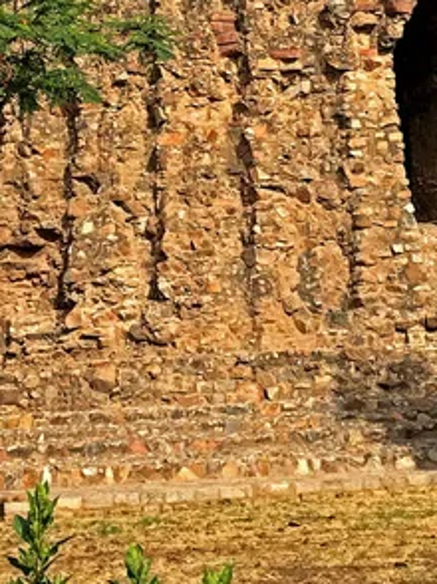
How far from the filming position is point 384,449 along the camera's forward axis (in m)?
14.2

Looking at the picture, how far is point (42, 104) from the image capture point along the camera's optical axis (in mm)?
17276

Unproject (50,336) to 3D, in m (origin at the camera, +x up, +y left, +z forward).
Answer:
(-0.52, 1.97, 16.62)

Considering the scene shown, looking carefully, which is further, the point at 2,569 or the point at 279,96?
the point at 279,96

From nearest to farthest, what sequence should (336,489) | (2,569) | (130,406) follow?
1. (2,569)
2. (336,489)
3. (130,406)

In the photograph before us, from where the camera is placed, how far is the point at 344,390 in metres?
15.5

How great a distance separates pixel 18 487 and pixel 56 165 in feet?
16.5

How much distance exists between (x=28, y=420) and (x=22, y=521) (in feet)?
41.6

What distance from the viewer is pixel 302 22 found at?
57.2 ft

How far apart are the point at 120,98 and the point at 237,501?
6870 millimetres

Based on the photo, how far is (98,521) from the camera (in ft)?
36.4

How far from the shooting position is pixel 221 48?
1735 cm

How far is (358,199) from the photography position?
17.0 meters

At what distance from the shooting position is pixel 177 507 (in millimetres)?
11830

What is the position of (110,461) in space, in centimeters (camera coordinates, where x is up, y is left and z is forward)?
(-166, 106, 1392)

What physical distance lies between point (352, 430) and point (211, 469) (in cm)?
170

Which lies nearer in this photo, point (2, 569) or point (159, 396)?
point (2, 569)

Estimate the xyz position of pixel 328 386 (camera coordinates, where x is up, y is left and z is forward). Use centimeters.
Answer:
(-103, -121, 1549)

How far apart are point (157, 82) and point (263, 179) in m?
1.82

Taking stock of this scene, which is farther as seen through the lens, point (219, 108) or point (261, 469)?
point (219, 108)

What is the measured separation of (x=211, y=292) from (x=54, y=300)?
1.93m

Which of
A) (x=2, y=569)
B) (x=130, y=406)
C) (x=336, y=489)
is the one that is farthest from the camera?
(x=130, y=406)

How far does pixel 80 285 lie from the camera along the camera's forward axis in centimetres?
1671
